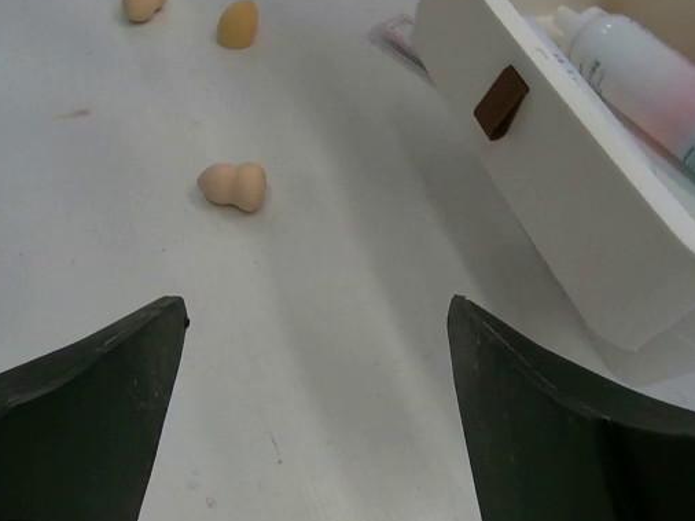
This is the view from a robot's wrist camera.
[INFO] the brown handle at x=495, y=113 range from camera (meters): 0.29
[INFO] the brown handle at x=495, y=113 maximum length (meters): 0.03
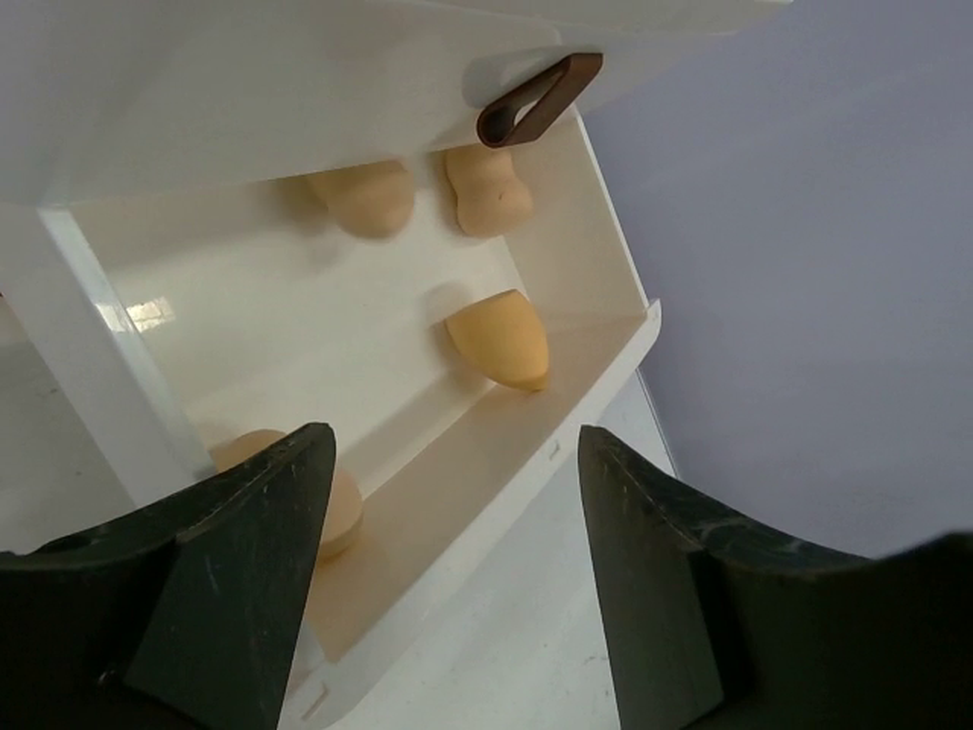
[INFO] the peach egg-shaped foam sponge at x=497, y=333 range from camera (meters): 0.27
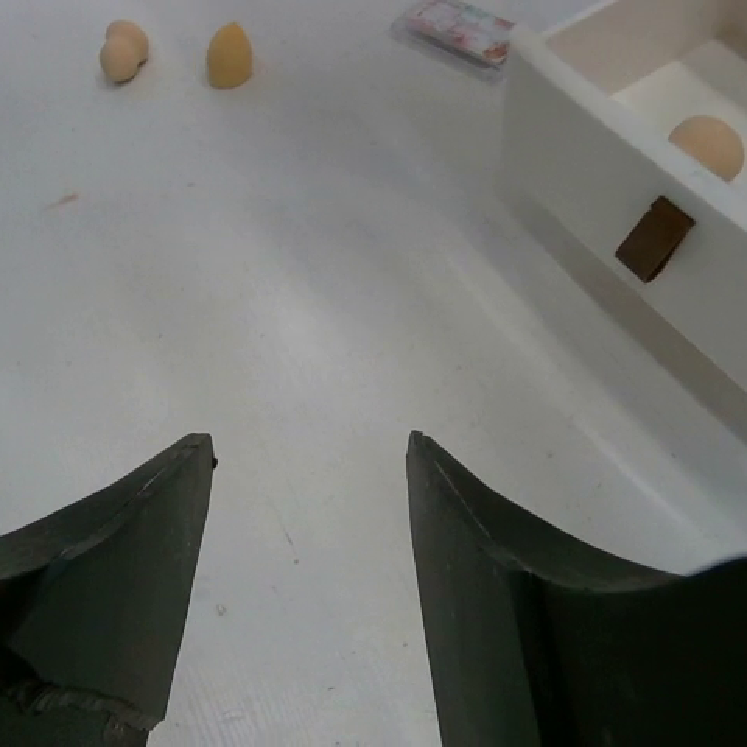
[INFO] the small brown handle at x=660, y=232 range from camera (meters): 0.27
